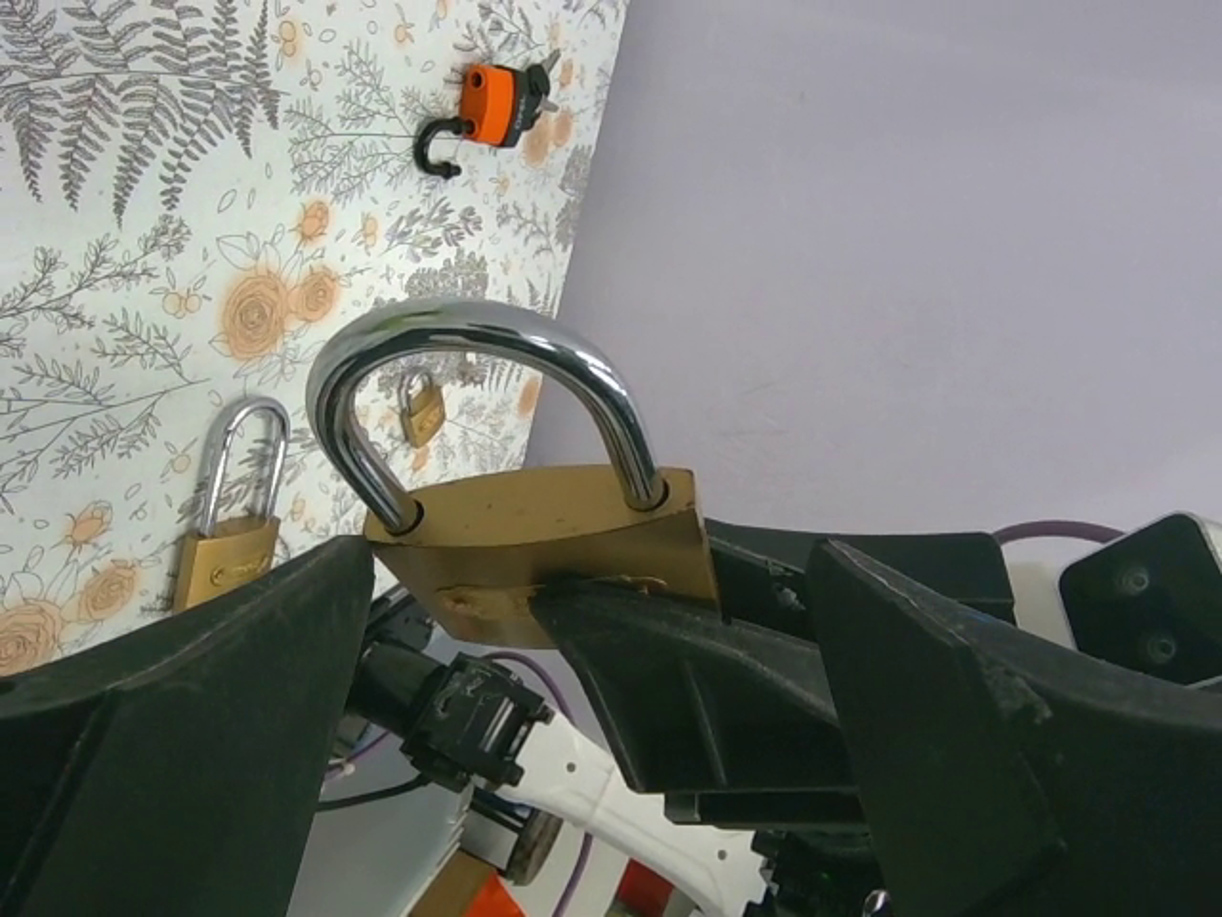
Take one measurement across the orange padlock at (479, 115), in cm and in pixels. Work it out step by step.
Real span ≈ 4.5 cm
Edges: (458, 99), (516, 143)
Span in pixels = √((516 − 458)² + (143 − 99)²) = 73 px
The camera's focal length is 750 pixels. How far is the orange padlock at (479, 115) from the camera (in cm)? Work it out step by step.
Distance = focal length × real span / span in pixels = 750 × 4.5 / 73 = 46.2 cm
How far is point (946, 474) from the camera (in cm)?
64.8
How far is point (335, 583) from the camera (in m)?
0.13
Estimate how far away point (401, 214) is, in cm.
43.0
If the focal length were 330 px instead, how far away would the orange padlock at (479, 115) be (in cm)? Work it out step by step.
Distance = focal length × real span / span in pixels = 330 × 4.5 / 73 = 20.3 cm
